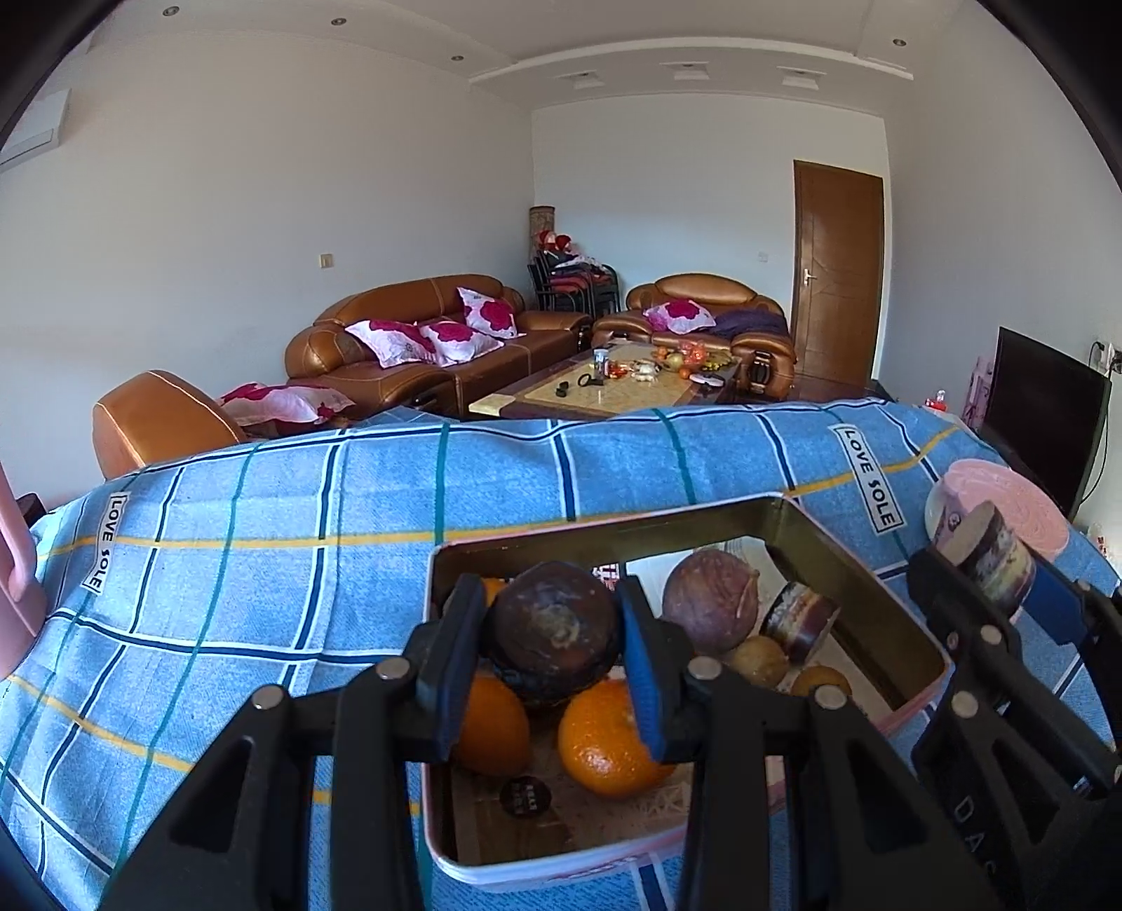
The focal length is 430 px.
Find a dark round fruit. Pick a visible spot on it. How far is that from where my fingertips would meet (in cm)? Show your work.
Where the fingertips would meet: pixel (547, 591), depth ≈ 13.1 cm
Dark round fruit: pixel (551, 628), depth ≈ 10.0 cm
Ahead = object depth - fingertip depth = 10.0 - 13.1 = -3.1 cm
Right of the fingertips ≈ 0.1 cm
Down from the fingertips ≈ 0.1 cm
Distance = √(ahead² + right² + down²) = √((-3.1)² + 0.1² + 0.1²) = 3.1 cm
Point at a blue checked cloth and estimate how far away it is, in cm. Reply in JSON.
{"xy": [274, 561], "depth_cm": 23.0}
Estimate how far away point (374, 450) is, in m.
0.271
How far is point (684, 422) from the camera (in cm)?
29.2
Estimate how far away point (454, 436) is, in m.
0.281
